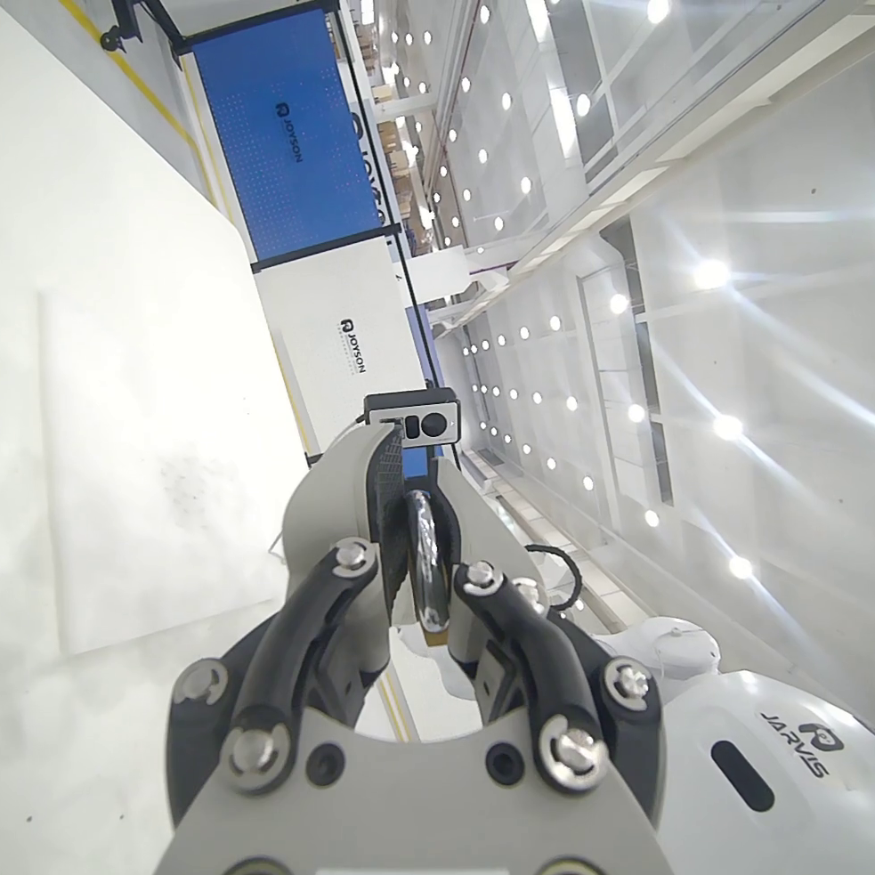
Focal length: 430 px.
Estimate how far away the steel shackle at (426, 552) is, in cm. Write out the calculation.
Actual span ≈ 3.6 cm
Edge pixels: (420, 491), (436, 634)
Span in the image = √((436 − 420)² + (634 − 491)²) = 144 px
Depth = focal length × actual span / span in the image = 430 × 3.6 / 144 = 10.8 cm
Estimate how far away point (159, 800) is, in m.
0.226
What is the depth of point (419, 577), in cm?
10.7
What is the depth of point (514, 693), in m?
0.077
